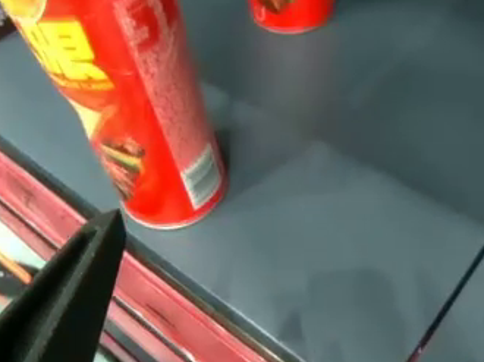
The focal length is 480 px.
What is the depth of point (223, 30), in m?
0.381
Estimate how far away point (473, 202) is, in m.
0.280
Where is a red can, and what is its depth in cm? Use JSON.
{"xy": [101, 30], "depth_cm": 18.5}
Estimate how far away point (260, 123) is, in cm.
32.5
